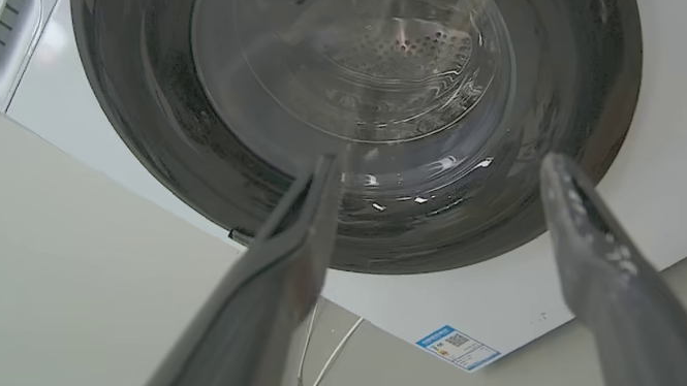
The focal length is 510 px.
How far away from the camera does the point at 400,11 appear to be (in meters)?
0.477

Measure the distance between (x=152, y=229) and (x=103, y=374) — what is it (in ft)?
1.226

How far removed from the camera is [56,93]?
0.568 m

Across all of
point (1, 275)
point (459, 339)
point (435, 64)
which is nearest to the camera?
point (435, 64)

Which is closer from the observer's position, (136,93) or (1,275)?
(136,93)

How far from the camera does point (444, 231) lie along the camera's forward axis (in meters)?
0.576

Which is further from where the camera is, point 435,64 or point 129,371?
point 129,371

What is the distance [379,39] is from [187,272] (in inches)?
45.86

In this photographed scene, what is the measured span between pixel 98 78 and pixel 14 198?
3.370ft

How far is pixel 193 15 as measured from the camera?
47.3cm

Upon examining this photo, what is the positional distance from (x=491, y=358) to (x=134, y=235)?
1.030 meters

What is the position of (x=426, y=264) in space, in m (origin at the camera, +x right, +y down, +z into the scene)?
(0.098, 0.085, 0.608)

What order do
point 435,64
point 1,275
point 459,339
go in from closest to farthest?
1. point 435,64
2. point 459,339
3. point 1,275

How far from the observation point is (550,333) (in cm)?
77.1

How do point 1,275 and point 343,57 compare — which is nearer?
point 343,57

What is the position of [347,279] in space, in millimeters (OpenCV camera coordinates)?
(7, 113, 701)

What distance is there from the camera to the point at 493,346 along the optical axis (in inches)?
30.44

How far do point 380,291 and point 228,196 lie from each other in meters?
0.249

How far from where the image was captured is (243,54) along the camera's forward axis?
0.521m

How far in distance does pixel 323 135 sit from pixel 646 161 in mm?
358

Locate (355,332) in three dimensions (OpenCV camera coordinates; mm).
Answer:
(34, 352, 1344)

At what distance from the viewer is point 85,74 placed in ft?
1.685

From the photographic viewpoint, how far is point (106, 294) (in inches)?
55.59
